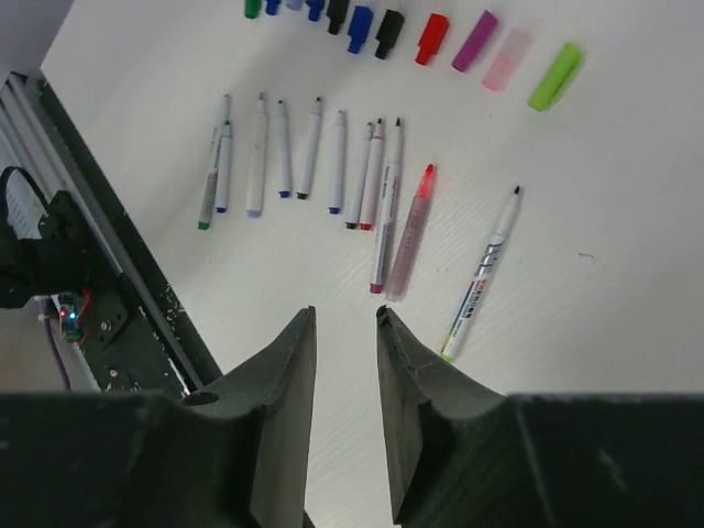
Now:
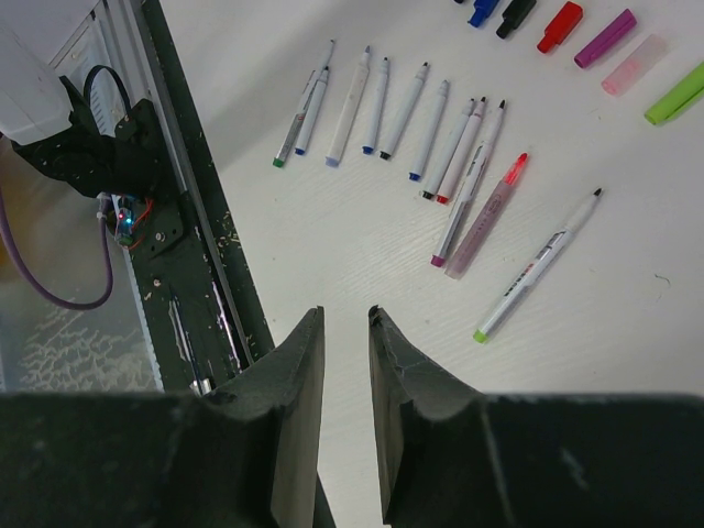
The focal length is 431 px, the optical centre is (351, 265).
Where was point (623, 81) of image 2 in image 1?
[501, 77]
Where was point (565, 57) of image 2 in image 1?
[444, 65]
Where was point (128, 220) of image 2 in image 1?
[71, 315]
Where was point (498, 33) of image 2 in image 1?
[377, 55]
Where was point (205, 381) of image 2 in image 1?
hidden
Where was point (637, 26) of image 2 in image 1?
[499, 24]
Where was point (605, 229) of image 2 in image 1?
[522, 220]
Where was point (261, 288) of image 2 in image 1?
[217, 354]
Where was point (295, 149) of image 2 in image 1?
[216, 208]
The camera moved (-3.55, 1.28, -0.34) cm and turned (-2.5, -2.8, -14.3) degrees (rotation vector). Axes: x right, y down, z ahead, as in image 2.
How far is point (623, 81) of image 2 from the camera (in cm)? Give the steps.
In image 1: (501, 77)
Lens distortion: small
With the camera's turn undone = (501, 77) rotated by (2.5, 2.8, 14.3) degrees = (574, 98)
Parallax in x = 574 - 623 = -49 px
Pixels from centre = 574 - 351 = 223 px
Depth = (focal length * move right - pixels from centre * move ahead) / parallax = (431 * (-3.55) - 223 * (-0.34)) / (-49) = (-1530.05 - (-75.82)) / (-49) = -1454.23 / (-49) = 29.7 cm
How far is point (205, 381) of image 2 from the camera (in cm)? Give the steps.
In image 1: hidden, so can't triangulate
Depth ≈ 45.1 cm
